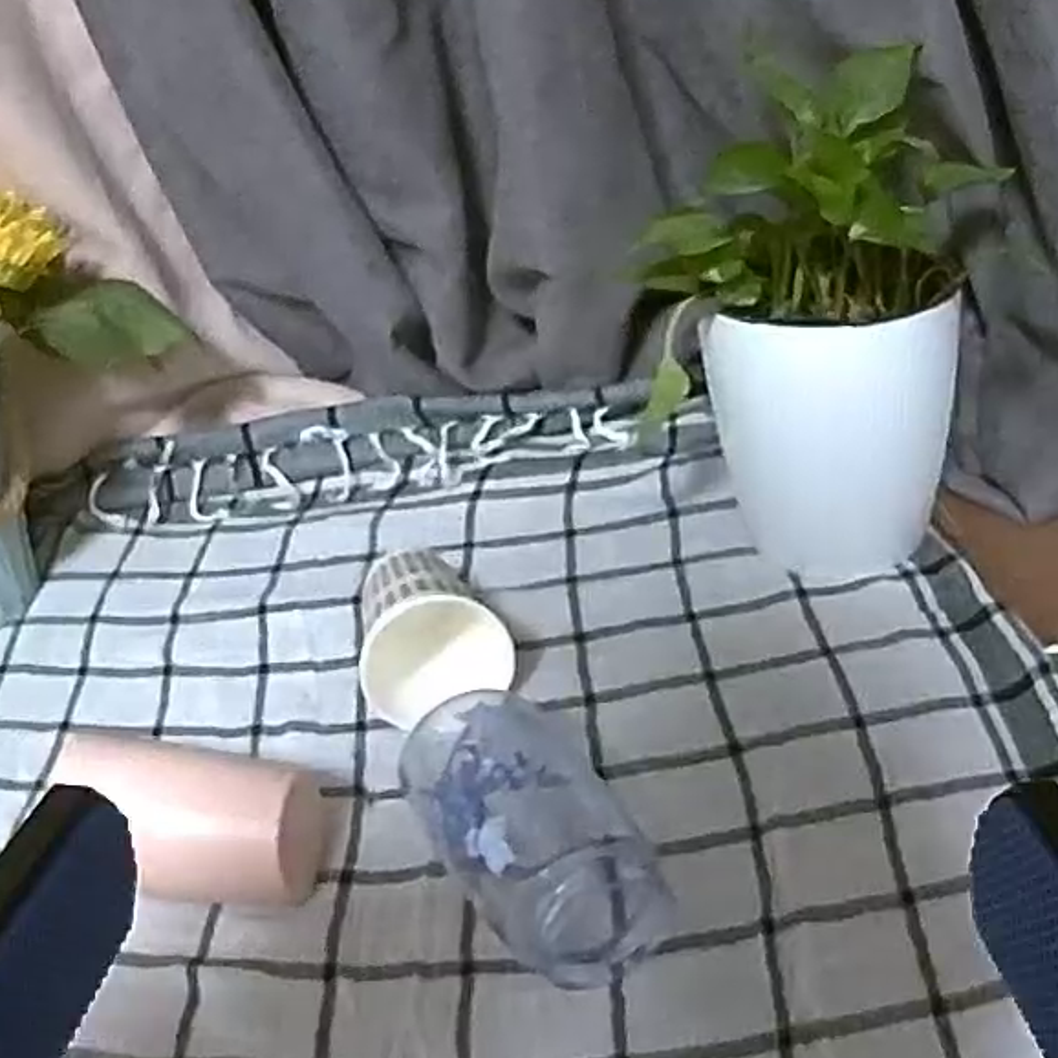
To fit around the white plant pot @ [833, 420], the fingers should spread 0.121 meters.
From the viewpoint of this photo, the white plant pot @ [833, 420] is 0.546 meters away.
